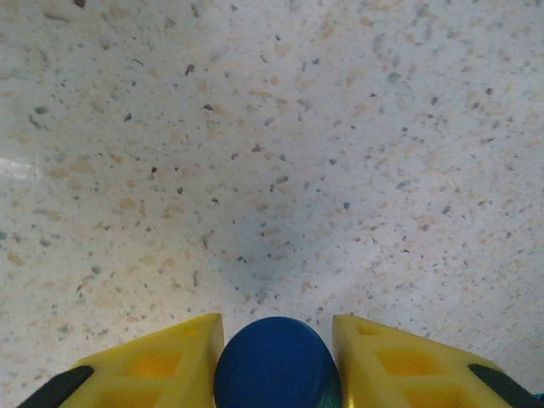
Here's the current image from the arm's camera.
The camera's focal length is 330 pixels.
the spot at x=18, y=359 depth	9.5 centimetres
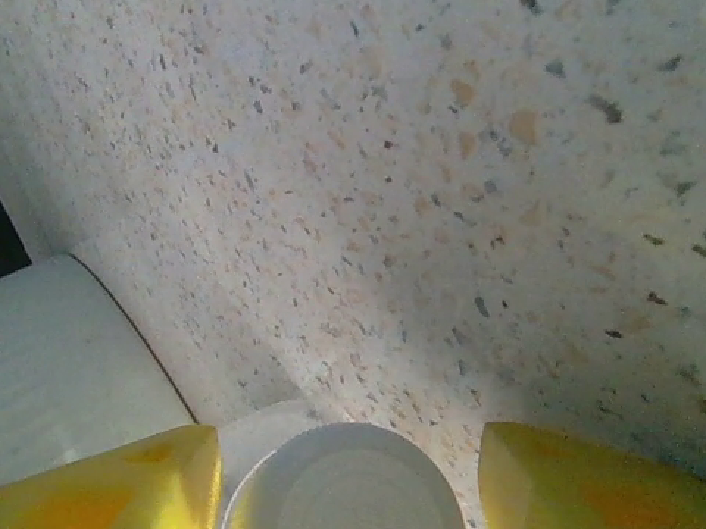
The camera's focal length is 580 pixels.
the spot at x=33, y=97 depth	23.1 centimetres
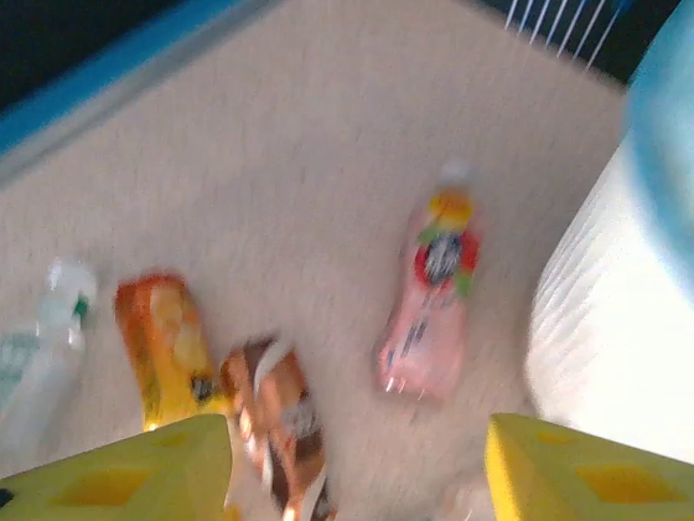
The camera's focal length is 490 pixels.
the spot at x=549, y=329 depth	32.5 centimetres
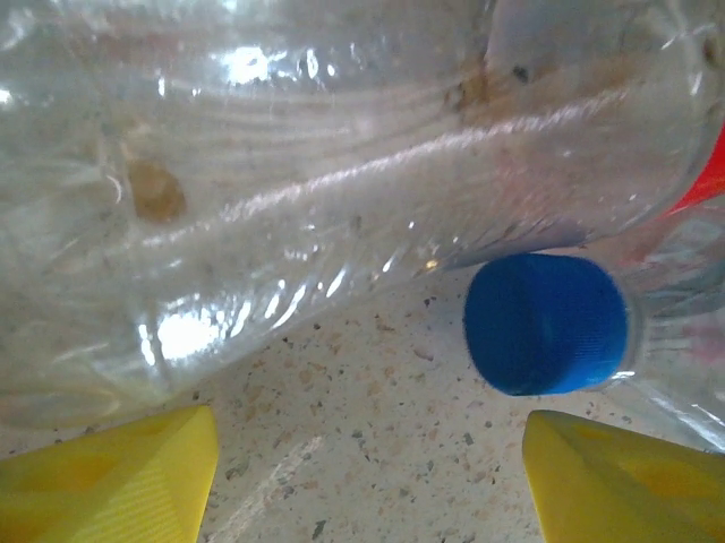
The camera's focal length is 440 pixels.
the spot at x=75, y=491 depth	6.2 centimetres
